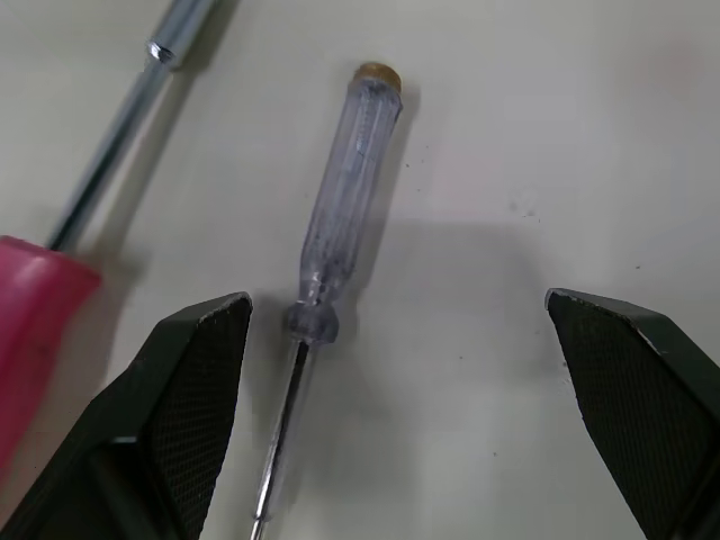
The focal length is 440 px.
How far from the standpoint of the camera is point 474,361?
0.348 ft

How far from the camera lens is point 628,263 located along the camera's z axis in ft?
0.363

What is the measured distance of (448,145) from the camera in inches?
4.61

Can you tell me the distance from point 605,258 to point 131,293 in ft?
0.388

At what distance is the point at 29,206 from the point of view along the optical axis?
108mm

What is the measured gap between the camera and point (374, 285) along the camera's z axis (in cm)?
10.9

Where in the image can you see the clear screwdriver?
(338, 214)

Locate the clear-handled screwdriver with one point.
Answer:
[338,191]

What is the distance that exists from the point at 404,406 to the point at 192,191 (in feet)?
0.246

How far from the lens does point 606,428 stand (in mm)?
79

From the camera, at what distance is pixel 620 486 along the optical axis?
0.247ft

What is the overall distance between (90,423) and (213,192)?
0.226ft

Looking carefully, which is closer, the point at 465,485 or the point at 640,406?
the point at 640,406

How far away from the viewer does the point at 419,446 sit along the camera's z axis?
102 millimetres

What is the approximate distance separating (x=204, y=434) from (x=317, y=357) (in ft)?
0.120

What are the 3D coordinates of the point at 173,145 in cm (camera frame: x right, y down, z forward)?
(-4.9, -3.2, 11.4)

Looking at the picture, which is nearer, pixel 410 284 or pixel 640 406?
pixel 640 406

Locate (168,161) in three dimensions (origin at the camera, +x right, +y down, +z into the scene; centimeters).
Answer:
(-5.0, -2.8, 11.3)
